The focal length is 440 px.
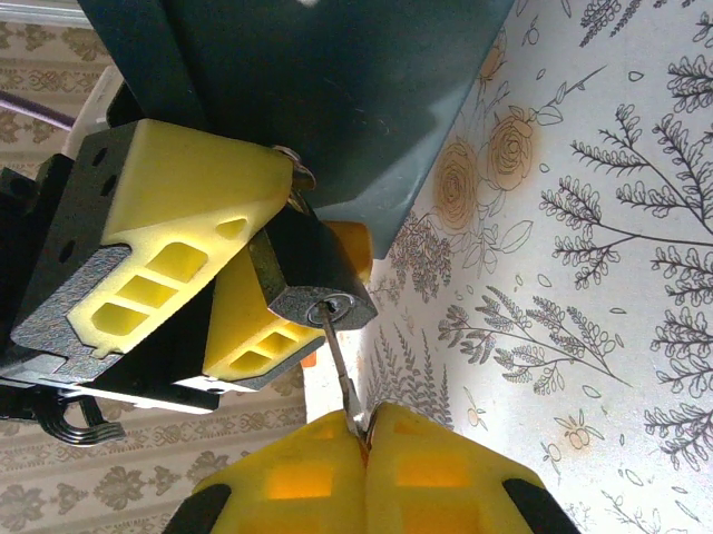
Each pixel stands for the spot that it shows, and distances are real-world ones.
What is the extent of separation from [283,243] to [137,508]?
2.551 ft

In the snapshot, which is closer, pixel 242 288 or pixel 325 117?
pixel 325 117

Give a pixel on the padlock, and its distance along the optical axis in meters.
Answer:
(304, 267), 0.093 meters

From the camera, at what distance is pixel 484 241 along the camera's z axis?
0.177 meters

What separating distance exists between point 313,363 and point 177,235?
0.487m

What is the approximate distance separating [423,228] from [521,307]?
0.085 metres

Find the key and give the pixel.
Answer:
[338,362]

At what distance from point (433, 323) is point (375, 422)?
14.9cm

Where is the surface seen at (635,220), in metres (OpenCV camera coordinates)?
(0.071, -0.012, 0.110)

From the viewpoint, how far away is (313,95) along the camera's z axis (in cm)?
9.3

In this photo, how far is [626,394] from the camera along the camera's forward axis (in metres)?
0.116

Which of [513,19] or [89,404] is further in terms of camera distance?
[89,404]

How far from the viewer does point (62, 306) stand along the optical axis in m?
0.095

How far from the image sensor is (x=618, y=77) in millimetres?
112

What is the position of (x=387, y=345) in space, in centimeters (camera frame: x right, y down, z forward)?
(1.9, 5.4, 29.7)

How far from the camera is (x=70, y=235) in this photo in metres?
0.098

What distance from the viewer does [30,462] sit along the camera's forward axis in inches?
25.27

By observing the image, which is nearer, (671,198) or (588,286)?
(671,198)

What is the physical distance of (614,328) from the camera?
0.119 metres
